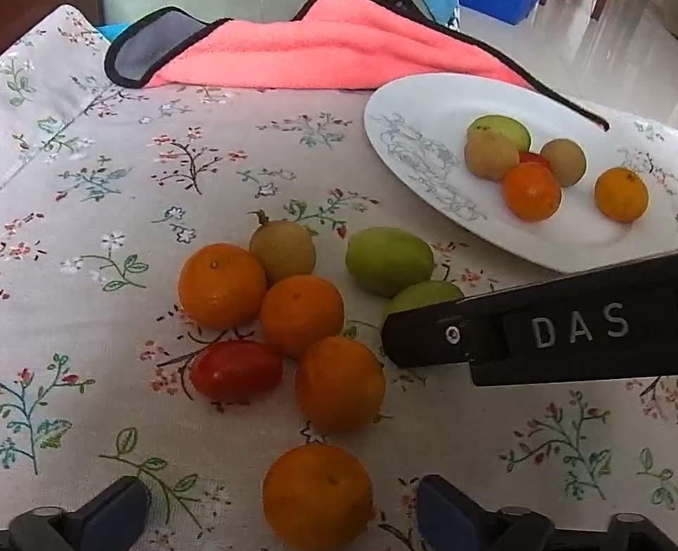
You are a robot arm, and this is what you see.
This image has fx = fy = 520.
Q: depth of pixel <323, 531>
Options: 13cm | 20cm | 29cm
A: 13cm
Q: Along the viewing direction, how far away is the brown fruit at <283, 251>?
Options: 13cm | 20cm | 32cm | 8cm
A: 20cm
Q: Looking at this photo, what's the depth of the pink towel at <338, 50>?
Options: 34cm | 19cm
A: 34cm
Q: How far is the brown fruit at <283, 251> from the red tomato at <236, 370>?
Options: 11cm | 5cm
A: 5cm
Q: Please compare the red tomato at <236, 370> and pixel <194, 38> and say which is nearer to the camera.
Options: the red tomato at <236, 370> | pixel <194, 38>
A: the red tomato at <236, 370>
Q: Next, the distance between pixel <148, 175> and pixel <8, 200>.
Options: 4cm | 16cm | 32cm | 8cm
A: 8cm
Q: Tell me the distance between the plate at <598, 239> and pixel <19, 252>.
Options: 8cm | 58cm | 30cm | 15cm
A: 30cm
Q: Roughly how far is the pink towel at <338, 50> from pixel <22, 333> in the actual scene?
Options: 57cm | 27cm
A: 27cm
